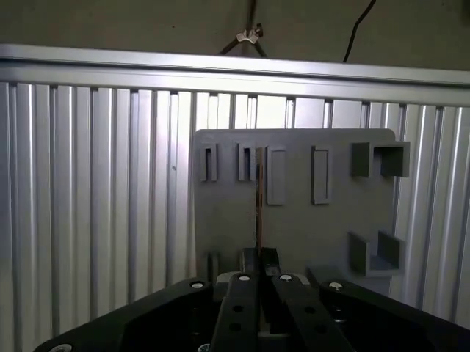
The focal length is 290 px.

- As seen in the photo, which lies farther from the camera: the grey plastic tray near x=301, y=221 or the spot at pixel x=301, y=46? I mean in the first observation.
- The spot at pixel x=301, y=46
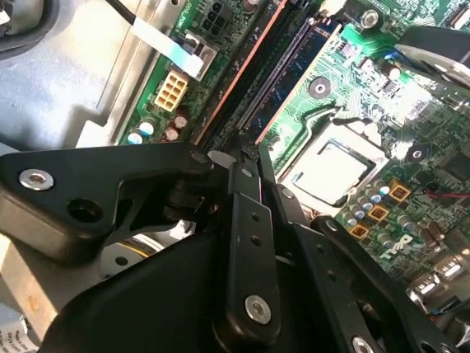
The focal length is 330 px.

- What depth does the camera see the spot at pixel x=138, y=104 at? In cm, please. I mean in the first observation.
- 29.0cm
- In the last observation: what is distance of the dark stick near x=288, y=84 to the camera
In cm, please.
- 16.2cm
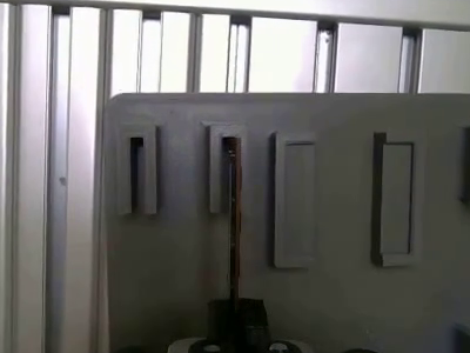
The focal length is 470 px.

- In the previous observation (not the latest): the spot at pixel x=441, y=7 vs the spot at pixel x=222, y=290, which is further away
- The spot at pixel x=441, y=7
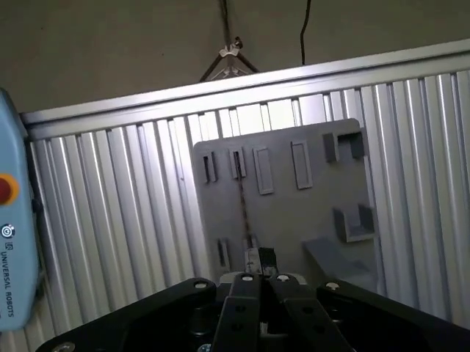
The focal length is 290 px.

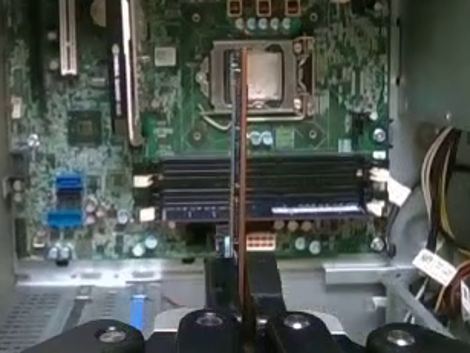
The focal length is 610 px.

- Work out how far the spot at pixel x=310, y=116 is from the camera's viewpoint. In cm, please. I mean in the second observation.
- 18.1cm
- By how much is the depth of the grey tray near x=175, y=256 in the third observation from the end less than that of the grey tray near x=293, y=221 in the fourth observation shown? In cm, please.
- 16.0cm
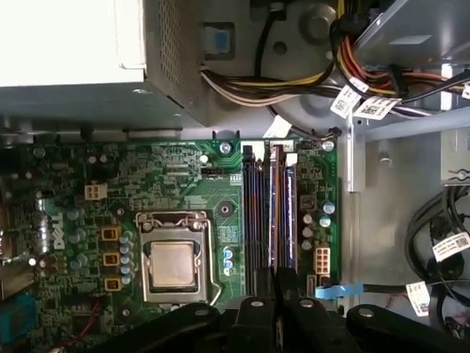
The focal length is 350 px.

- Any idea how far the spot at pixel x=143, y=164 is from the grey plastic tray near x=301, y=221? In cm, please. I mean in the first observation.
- 17.1cm
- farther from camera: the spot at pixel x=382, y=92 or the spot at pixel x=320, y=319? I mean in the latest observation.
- The spot at pixel x=382, y=92
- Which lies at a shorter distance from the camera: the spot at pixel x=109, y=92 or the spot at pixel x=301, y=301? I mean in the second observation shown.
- The spot at pixel x=301, y=301
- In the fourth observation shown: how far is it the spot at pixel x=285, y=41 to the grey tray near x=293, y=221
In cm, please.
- 94.8cm
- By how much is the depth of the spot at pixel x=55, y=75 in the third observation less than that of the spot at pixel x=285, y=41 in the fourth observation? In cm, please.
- 90.4cm
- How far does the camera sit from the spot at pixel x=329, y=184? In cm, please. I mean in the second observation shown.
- 20.1cm
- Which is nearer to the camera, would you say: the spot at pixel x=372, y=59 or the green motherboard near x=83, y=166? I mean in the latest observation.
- The spot at pixel x=372, y=59
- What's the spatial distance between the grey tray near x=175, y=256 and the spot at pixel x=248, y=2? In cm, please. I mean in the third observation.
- 11.7cm
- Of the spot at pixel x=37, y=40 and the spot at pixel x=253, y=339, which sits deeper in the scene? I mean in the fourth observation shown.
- The spot at pixel x=37, y=40
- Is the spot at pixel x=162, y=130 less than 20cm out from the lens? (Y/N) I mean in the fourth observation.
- N
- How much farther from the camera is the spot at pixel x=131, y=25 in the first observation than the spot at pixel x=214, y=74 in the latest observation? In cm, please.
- 77.3cm
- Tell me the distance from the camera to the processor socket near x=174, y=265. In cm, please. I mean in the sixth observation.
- 24.6cm
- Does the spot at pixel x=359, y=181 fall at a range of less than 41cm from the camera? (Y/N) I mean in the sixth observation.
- Y
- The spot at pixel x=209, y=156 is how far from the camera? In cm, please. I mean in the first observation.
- 27.9cm
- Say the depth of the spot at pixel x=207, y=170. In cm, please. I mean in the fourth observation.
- 34.4cm
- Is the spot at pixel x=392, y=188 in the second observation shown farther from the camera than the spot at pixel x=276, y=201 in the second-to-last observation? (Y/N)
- N
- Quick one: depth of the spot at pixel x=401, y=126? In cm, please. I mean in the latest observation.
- 16.7cm
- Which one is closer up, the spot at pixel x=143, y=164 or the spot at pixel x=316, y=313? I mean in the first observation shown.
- The spot at pixel x=316, y=313
